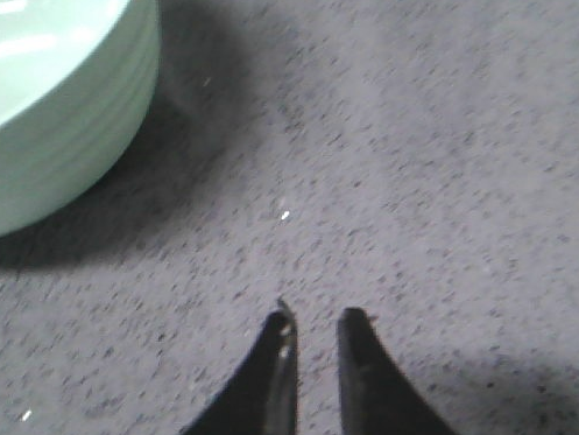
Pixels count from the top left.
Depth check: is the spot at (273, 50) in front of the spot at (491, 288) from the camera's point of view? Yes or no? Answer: No.
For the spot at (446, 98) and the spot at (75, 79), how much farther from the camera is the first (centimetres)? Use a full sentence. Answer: The range offset of the spot at (446, 98) beyond the spot at (75, 79) is 9.1 cm.
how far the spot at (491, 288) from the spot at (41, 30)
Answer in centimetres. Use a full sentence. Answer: A straight line from the spot at (491, 288) to the spot at (41, 30) would be 26.5 cm long.
